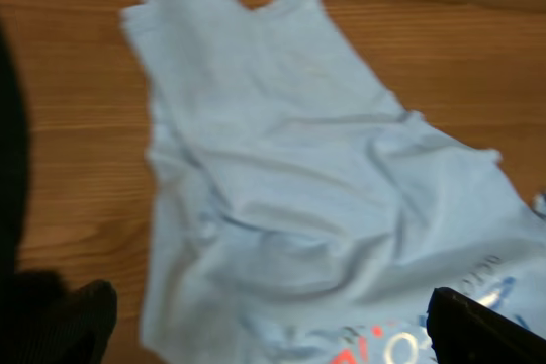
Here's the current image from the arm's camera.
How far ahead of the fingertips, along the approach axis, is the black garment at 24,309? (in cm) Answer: 11 centimeters
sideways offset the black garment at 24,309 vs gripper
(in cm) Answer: left 19 centimeters
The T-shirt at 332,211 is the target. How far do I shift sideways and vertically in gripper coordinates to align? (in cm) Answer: right 6 centimeters, then down 10 centimeters
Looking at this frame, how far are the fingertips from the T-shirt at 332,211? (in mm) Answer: 248 millimeters
